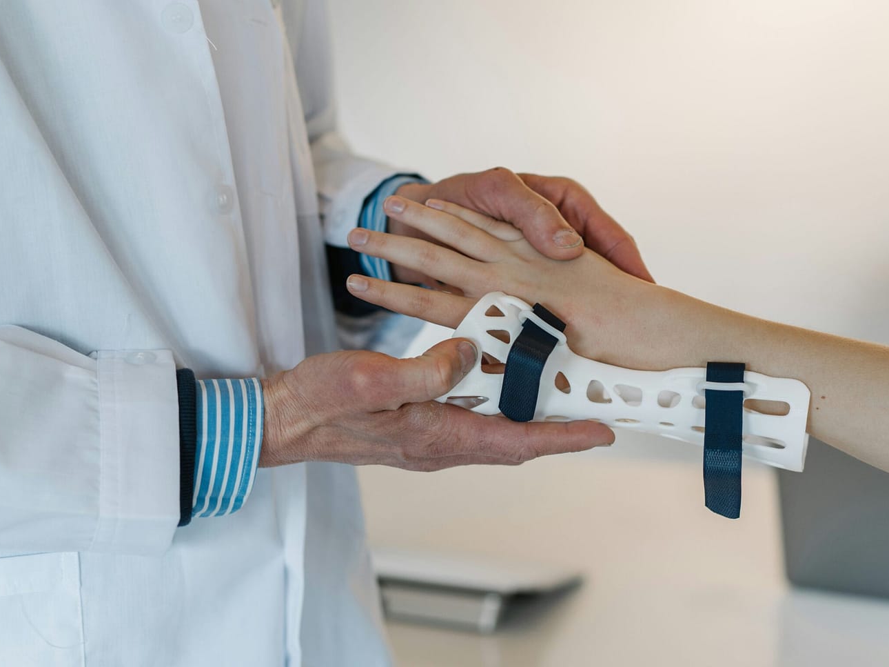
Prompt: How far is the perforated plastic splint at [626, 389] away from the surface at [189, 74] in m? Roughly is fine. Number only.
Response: 0.27

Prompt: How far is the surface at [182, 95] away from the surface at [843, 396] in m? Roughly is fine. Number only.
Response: 0.36

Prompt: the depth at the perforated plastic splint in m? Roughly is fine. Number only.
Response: 0.61

